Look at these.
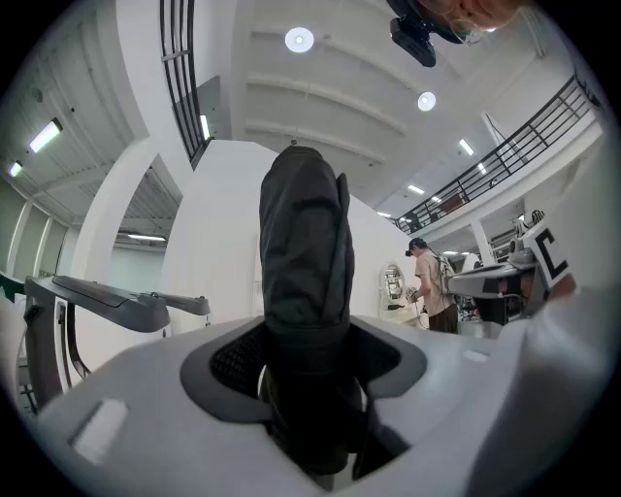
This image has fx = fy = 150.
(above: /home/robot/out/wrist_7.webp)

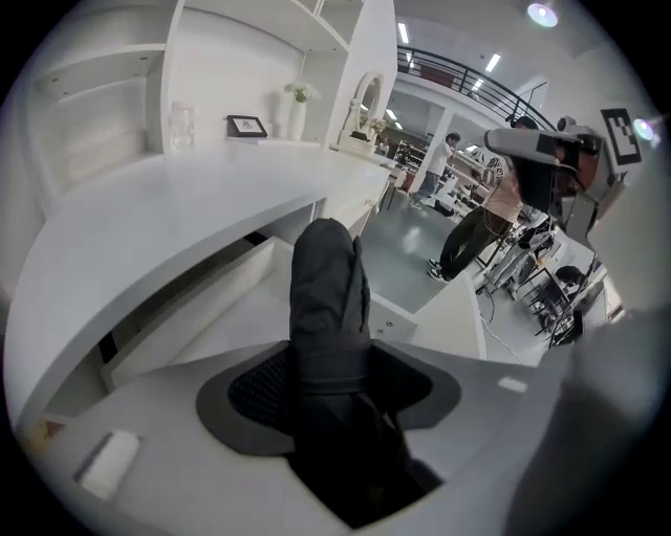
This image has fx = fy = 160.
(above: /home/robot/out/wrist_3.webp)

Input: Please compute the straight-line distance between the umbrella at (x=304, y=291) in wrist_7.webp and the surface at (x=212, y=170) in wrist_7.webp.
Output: 259 cm
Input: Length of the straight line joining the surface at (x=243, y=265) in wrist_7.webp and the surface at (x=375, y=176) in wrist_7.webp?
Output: 627 cm
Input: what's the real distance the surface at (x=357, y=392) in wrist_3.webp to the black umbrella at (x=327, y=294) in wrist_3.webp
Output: 7 cm
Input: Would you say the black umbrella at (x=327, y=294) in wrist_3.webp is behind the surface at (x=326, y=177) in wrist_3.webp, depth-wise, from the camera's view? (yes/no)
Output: no
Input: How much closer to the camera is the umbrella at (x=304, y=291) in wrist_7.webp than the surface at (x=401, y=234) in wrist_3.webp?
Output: 198 cm
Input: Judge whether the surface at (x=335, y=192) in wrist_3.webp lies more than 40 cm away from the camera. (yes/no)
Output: no
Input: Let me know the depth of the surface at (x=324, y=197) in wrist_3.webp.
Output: 21 cm
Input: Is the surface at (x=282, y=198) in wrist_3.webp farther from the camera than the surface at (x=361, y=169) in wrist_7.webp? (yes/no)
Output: no
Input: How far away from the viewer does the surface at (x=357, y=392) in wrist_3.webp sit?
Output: 9 cm
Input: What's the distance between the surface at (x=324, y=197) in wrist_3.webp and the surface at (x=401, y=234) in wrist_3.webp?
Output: 212 cm
